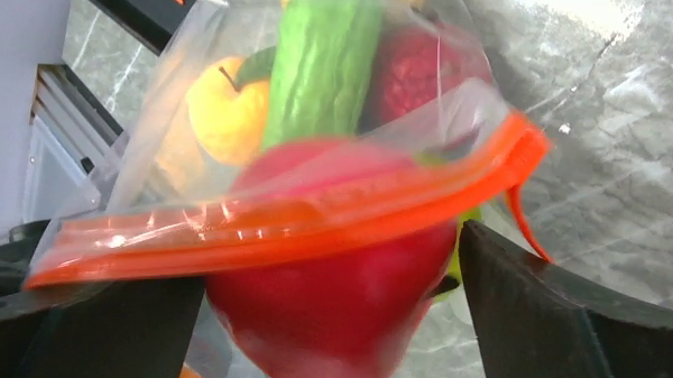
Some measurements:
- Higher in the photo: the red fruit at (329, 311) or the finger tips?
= the finger tips
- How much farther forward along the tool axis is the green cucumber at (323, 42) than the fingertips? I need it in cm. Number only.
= 8.8
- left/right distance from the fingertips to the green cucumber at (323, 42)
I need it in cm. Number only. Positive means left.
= 0.6
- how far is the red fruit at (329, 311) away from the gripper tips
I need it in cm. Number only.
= 3.8
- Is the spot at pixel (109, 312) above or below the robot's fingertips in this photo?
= below
